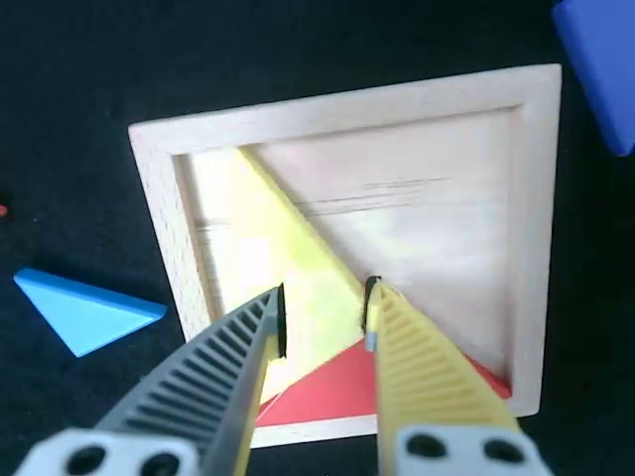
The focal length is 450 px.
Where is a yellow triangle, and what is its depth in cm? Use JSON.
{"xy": [249, 249], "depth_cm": 14.2}
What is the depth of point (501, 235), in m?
0.14
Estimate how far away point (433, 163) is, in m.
0.13
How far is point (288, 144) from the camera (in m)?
0.13
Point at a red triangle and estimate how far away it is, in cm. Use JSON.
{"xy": [327, 381], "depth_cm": 15.7}
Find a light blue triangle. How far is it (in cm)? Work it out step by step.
Location: (84, 310)
Edges: (73, 353), (92, 285)
Span in pixels = sqrt((92 - 73)^2 + (353 - 285)^2) = 71 px
Physical span: about 2.5 cm
Distance = focal length * physical span / span in pixels = 450 * 2.5 / 71 = 15.8 cm
